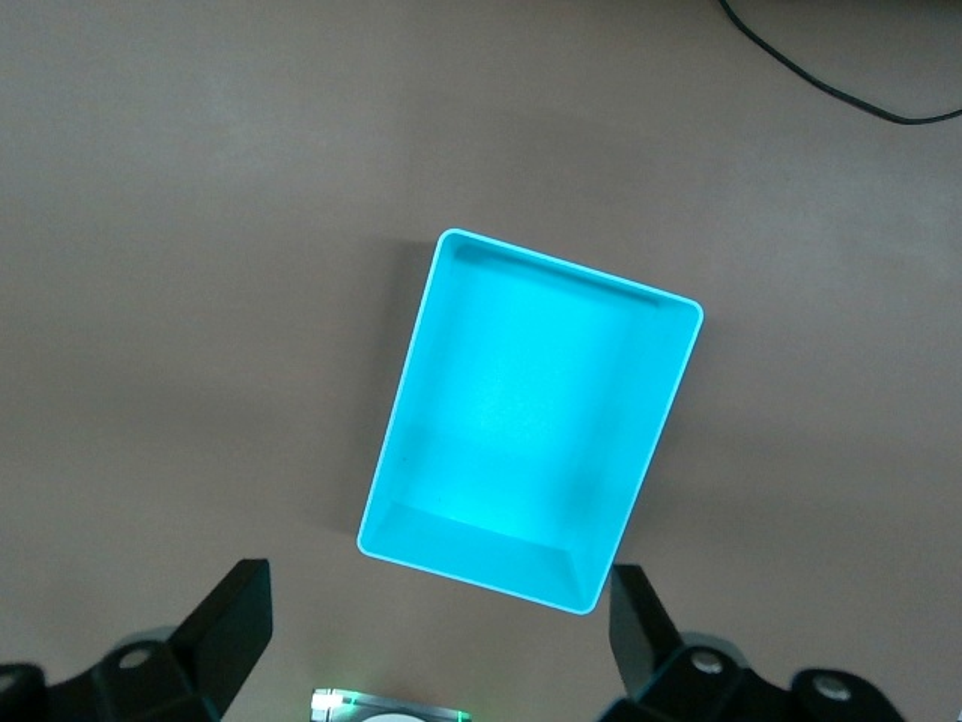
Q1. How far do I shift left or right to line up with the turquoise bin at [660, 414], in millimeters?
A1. The left/right gap between the gripper fingers and the turquoise bin at [660, 414] measures 172 mm right.

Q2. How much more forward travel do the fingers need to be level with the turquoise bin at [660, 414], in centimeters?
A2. The approach-axis offset between the TCP and the turquoise bin at [660, 414] is 35.6 cm.

